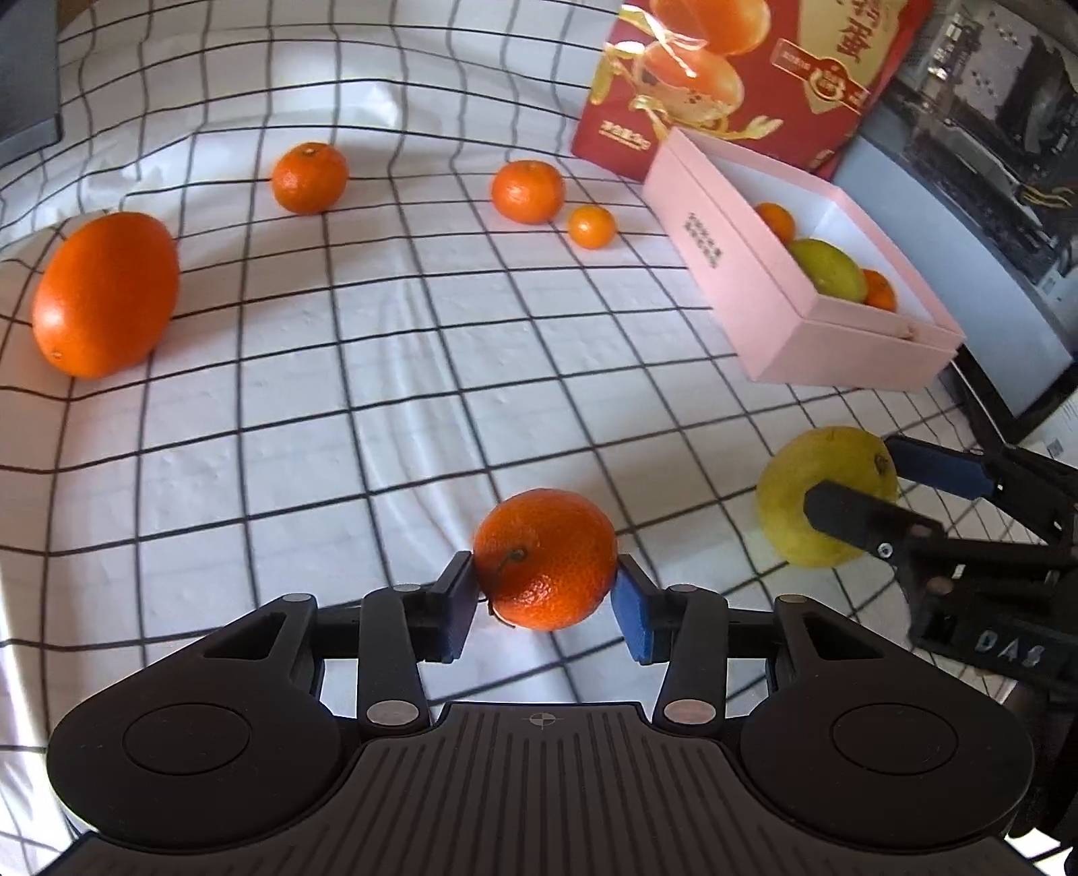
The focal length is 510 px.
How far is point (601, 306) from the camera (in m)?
0.27
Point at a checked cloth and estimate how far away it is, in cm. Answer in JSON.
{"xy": [378, 378], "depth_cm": 20.7}
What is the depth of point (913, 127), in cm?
34.0
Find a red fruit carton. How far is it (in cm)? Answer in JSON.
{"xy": [728, 81], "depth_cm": 29.2}
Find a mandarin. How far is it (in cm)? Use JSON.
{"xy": [546, 560], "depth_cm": 12.8}
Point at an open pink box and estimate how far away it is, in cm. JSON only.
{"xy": [715, 257], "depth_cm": 28.6}
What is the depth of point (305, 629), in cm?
7.8
